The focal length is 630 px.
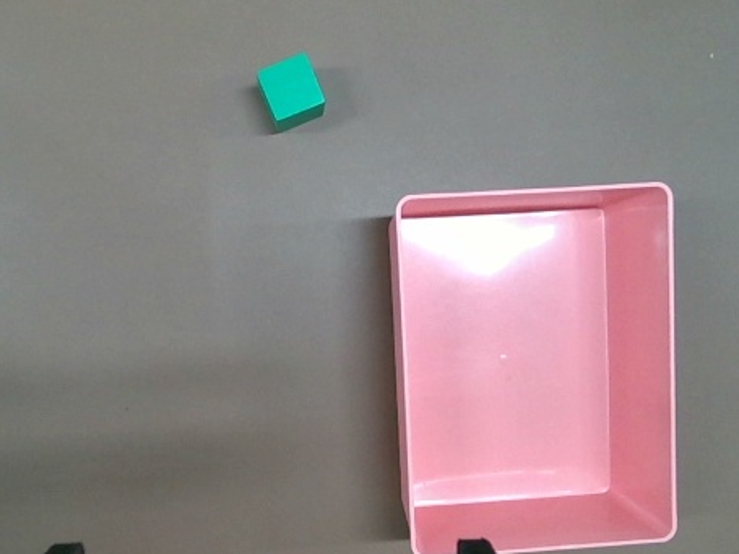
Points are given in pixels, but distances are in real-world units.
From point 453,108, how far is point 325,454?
0.370 meters

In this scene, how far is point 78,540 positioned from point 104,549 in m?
0.028

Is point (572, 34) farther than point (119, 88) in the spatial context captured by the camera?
Yes

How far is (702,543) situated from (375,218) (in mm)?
491

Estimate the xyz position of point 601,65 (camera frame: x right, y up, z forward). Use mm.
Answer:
(229, 209, 659)

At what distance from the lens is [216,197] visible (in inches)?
24.31

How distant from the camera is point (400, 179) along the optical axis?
639mm

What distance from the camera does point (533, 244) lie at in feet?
2.149

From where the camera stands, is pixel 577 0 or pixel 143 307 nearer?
pixel 143 307

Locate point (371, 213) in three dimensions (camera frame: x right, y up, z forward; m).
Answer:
(0.001, 0.062, 0.637)

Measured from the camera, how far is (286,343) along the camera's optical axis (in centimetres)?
62.7

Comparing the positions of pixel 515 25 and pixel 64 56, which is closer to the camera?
pixel 64 56

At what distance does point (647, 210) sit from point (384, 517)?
394mm

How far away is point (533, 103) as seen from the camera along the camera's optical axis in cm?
65.2

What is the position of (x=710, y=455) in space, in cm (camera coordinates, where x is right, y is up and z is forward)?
(35.8, -18.9, 67.9)

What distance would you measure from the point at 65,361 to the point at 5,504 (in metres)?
0.161

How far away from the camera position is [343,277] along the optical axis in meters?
0.634

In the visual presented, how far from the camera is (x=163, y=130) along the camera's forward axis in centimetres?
61.0

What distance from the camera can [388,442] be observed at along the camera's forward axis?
2.100 feet

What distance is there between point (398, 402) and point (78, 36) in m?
0.476

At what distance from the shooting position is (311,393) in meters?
0.630
